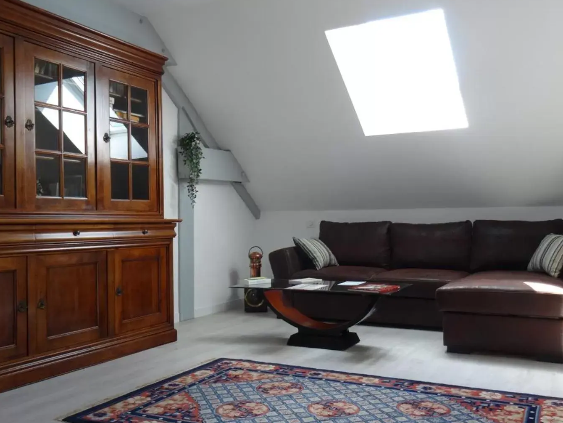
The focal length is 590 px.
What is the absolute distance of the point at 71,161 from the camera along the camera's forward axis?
372cm

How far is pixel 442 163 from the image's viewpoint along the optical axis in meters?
5.22

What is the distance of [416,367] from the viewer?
3.60 meters

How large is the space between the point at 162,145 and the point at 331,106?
4.87 ft

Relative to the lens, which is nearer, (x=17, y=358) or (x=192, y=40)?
(x=17, y=358)

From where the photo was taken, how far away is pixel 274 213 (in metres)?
6.52

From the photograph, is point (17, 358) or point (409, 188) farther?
point (409, 188)

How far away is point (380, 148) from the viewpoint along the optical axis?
5.32 meters

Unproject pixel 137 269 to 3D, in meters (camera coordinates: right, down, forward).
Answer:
(-1.01, 0.40, 4.13)

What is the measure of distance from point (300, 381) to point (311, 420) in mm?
600

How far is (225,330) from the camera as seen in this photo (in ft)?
15.9

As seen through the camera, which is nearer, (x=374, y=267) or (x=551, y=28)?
(x=551, y=28)

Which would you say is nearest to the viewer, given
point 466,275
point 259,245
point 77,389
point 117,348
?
point 77,389

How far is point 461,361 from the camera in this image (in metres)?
3.76

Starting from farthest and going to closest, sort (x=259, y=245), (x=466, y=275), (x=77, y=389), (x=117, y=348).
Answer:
(x=259, y=245), (x=466, y=275), (x=117, y=348), (x=77, y=389)

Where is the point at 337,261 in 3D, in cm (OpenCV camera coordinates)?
(54, 48, 574)

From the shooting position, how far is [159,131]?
4421mm

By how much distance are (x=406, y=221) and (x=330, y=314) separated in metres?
1.43

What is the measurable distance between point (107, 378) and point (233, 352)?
2.99 feet

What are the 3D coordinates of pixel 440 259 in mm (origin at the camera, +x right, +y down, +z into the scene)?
(1428, 430, 5349)

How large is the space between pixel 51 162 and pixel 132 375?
137 cm

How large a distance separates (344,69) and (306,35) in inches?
21.8

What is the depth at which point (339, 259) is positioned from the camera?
5744 mm
